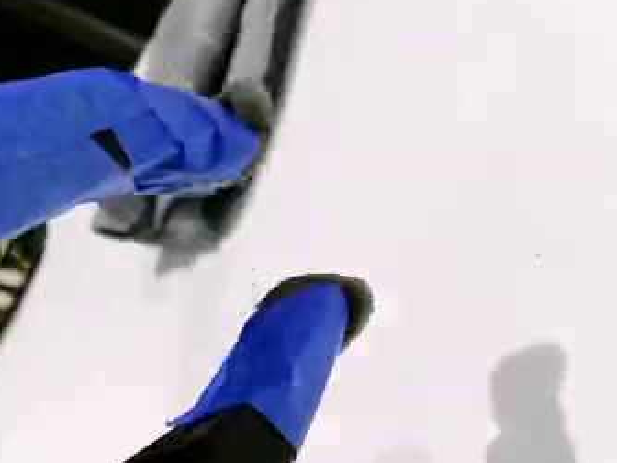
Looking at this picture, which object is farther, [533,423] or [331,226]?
[331,226]

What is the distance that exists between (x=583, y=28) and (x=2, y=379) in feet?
1.969

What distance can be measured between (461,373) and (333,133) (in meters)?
0.139

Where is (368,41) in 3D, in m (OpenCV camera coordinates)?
(0.022, -0.071, 0.309)

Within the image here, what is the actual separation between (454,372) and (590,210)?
0.047m

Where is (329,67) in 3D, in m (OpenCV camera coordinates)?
(0.008, -0.066, 0.332)

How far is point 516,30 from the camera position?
0.217 meters

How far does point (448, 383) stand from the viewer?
0.183 meters

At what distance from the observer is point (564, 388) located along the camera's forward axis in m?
0.152

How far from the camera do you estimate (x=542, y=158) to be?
7.24 inches

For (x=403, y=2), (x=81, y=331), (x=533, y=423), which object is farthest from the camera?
(x=81, y=331)

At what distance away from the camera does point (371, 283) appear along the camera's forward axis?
23.0 cm

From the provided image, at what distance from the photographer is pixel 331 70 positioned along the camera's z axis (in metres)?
0.329

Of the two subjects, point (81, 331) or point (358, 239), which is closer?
point (358, 239)

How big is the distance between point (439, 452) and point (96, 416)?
0.882 ft

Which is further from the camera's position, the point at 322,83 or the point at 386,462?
the point at 322,83

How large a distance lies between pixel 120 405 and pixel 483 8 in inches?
9.63

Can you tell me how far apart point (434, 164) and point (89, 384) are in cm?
28.0

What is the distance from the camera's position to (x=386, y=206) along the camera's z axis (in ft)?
0.789

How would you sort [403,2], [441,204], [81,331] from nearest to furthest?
[441,204], [403,2], [81,331]

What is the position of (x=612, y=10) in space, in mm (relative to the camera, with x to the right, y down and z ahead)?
(69, -51, 183)

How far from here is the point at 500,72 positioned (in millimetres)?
215

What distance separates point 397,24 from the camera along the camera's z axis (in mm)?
290
